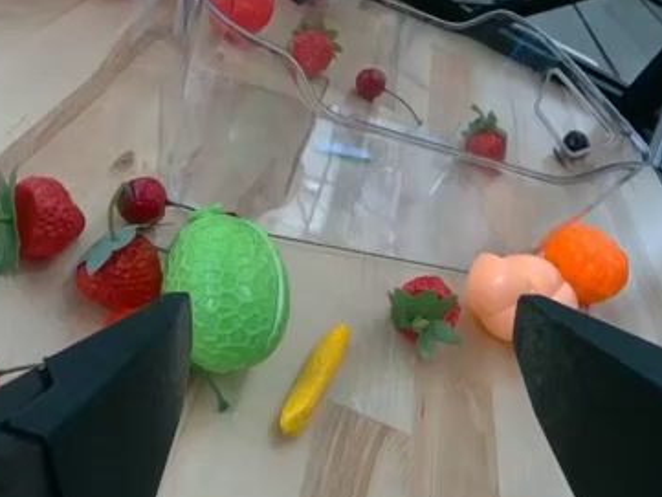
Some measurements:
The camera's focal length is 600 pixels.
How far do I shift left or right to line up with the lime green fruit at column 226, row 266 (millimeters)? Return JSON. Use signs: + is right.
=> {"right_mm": -37}
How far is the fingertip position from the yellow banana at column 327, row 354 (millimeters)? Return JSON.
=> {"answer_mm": 117}
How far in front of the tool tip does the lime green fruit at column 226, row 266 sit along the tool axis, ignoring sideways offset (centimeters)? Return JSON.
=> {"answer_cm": 9.3}
